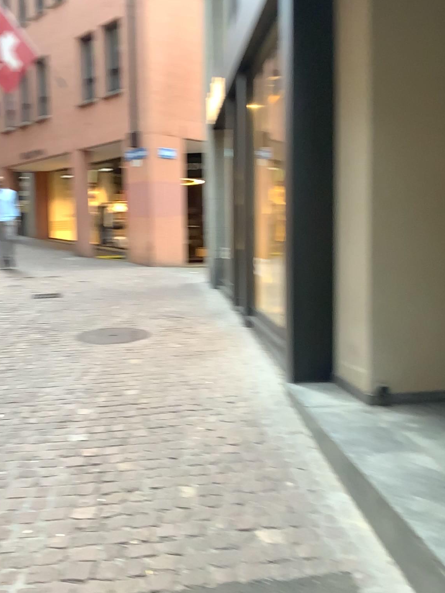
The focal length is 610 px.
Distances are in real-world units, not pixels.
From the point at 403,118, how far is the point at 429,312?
1106 millimetres

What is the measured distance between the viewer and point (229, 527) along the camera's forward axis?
8.00 feet

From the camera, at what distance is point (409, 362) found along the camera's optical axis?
353 centimetres

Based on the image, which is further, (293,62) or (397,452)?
(293,62)

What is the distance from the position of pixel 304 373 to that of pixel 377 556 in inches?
75.8

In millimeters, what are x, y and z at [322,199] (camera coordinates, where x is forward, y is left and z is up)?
(3970, -645, 630)

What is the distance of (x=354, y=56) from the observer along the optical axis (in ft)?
11.5

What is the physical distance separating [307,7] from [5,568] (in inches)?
138

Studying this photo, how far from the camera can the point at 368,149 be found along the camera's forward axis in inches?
136

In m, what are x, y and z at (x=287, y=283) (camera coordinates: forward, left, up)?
(4.07, -0.43, 0.09)

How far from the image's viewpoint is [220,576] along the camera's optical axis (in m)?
2.13

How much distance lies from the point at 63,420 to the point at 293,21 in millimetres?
2871

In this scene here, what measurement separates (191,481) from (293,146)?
221cm

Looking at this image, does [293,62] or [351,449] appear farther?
[293,62]

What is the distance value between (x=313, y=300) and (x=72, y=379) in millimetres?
1825

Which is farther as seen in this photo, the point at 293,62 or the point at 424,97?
the point at 293,62

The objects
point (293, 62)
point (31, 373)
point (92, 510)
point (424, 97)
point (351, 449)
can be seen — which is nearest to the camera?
point (92, 510)

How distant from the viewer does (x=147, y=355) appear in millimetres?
4972

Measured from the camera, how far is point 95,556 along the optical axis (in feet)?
7.41

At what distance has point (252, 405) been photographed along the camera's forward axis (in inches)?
151

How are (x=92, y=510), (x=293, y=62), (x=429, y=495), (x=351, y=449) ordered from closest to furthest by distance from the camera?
(x=429, y=495) → (x=92, y=510) → (x=351, y=449) → (x=293, y=62)

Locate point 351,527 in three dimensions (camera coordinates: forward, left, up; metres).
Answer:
(2.41, -0.50, -0.89)

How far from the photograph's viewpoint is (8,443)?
131 inches
